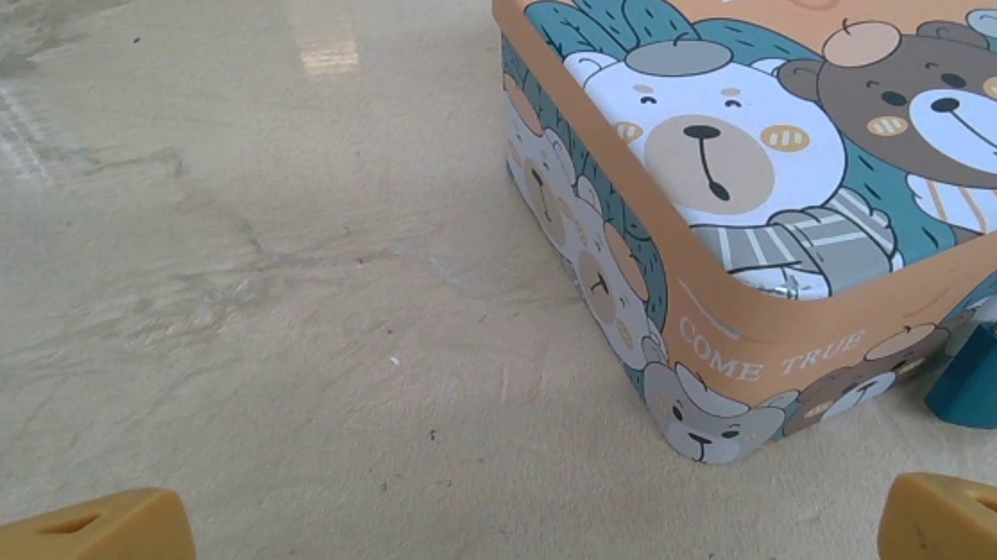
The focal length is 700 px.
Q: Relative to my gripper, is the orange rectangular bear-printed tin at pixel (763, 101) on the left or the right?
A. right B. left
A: A.
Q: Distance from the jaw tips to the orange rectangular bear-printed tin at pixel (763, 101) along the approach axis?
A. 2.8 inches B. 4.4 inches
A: A.
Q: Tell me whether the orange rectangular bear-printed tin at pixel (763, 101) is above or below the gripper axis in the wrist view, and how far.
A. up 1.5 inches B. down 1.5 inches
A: A.
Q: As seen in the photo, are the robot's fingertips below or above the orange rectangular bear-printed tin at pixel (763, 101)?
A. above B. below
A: B.
